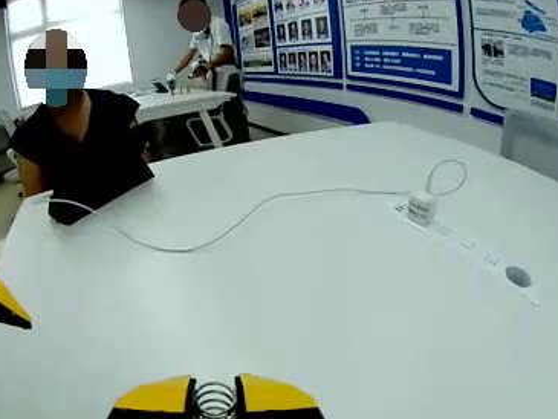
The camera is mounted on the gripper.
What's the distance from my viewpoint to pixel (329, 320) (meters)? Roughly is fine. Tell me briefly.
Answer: Judging by eye, pixel (329, 320) is 0.27 m from the camera.
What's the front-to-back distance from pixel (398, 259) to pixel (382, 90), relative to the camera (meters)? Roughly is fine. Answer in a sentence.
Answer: The difference in camera distance, pixel (382, 90) minus pixel (398, 259), is 2.08 m.
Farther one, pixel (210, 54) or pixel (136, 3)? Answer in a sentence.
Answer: When pixel (210, 54) and pixel (136, 3) are compared by camera distance, the farther is pixel (136, 3).
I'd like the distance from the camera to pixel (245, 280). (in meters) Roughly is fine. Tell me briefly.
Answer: Along the camera's viewing axis, pixel (245, 280) is 0.33 m out.
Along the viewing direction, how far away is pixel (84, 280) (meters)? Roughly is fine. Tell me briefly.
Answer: The camera's distance to pixel (84, 280) comes out to 0.32 m.
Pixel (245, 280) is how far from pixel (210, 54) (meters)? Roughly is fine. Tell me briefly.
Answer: The Euclidean distance from pixel (210, 54) to pixel (245, 280) measures 2.67 m.
